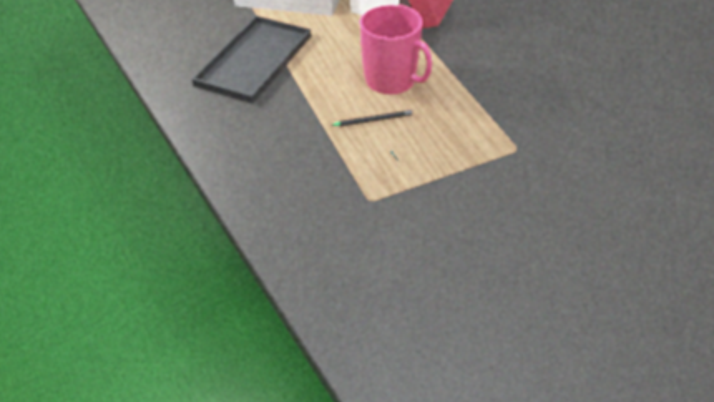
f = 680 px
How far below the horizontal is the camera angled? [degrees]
48

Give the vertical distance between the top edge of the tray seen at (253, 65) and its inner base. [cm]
1.4

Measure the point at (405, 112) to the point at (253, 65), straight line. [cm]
28.1

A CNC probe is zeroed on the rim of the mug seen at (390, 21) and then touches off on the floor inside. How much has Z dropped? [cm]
11.0

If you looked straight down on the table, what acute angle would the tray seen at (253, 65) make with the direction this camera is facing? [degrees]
26

